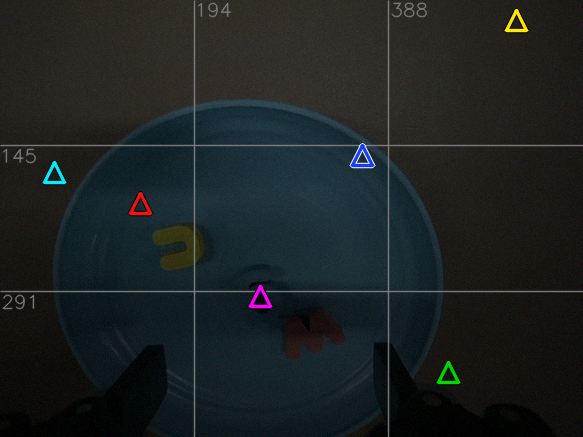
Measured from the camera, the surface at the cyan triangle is 188 mm away.
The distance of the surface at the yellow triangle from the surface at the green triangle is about 199 mm.
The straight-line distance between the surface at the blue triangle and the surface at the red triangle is 117 mm.
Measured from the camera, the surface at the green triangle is 219 mm away.
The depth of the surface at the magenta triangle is 201 mm.
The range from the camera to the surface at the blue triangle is 168 mm.
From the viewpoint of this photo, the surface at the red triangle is 186 mm away.
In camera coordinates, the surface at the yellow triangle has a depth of 170 mm.
